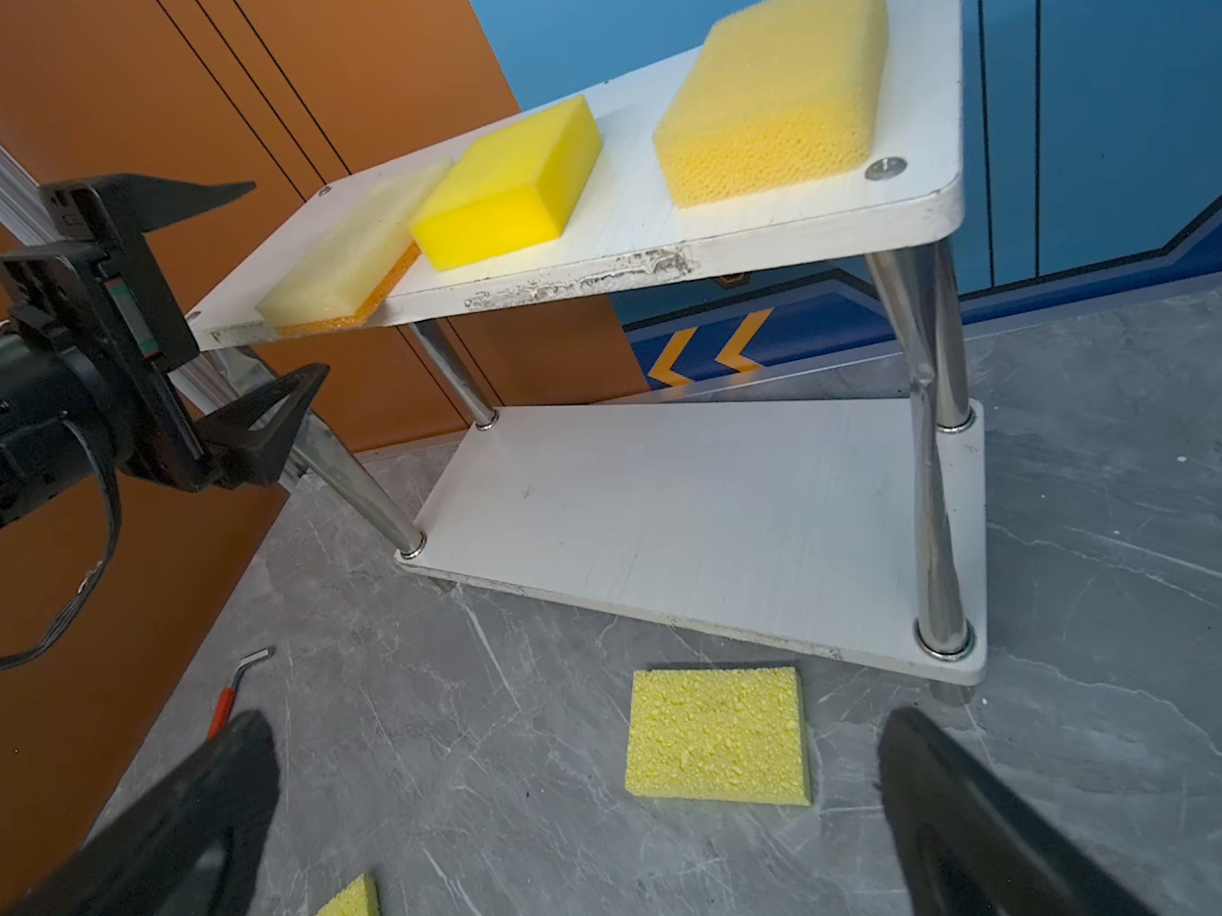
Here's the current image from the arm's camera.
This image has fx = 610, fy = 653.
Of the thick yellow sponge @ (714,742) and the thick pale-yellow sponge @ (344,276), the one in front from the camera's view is the thick pale-yellow sponge.
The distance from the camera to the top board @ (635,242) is 9.2 in.
